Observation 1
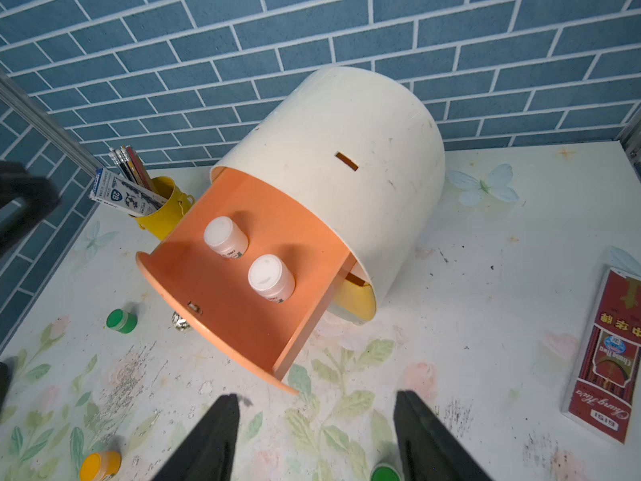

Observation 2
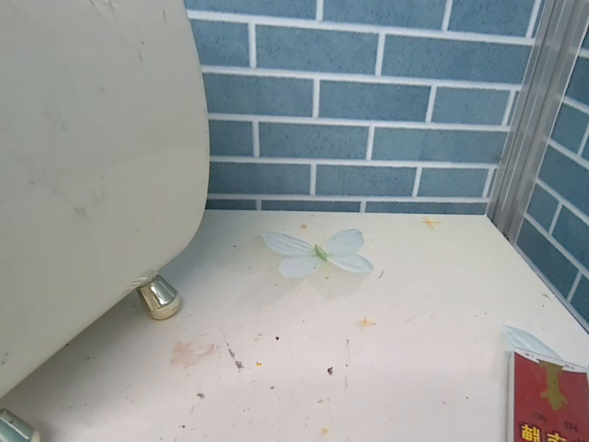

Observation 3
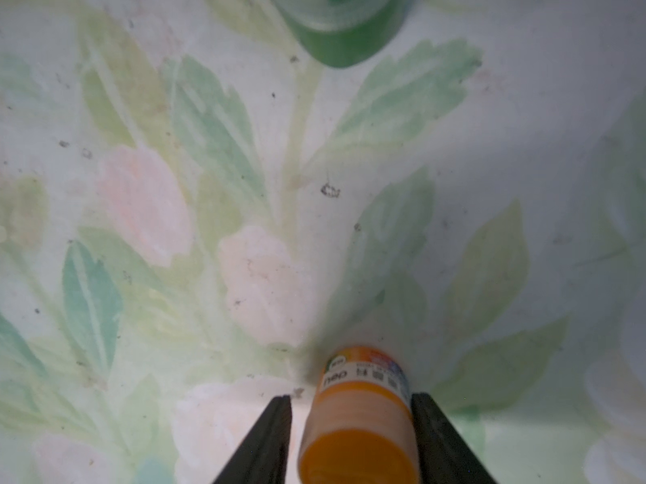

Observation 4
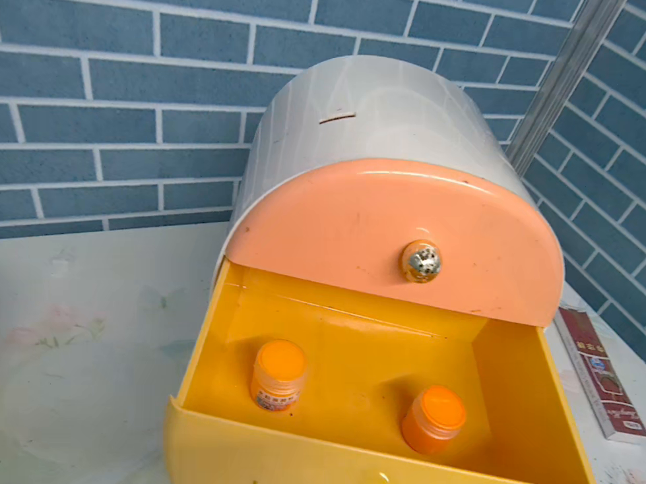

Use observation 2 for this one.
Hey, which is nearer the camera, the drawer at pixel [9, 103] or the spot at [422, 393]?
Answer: drawer at pixel [9, 103]
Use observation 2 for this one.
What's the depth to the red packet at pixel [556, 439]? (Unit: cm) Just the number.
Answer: 21.3
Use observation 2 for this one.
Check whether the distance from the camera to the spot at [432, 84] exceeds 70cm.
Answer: nope
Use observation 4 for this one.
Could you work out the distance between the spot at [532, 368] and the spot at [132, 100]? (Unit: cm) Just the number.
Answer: 43.3
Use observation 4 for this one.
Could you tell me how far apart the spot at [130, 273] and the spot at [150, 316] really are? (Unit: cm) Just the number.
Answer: 6.1
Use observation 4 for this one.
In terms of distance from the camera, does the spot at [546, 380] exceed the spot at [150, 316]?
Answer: nope
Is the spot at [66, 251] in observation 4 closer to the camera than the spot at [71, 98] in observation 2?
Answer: nope
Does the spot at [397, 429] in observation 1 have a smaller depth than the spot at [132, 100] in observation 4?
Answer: yep
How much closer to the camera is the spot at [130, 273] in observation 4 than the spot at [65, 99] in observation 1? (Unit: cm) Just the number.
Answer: 10.8
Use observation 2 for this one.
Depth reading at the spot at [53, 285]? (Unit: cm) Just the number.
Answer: 18.5
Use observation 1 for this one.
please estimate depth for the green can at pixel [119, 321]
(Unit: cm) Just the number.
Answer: 45.3
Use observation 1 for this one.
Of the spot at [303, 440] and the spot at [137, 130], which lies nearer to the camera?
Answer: spot at [303, 440]
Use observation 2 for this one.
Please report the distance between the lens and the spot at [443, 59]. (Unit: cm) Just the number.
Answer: 45.3
